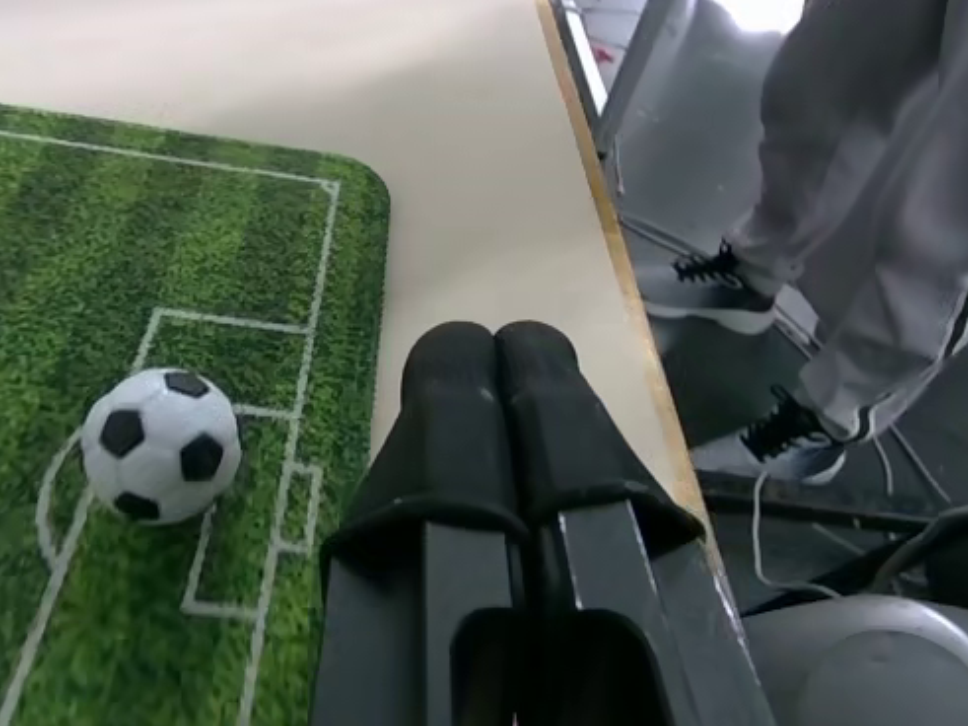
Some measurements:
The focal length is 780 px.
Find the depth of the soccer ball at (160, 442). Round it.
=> About 5 in.
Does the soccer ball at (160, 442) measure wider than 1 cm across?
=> Yes
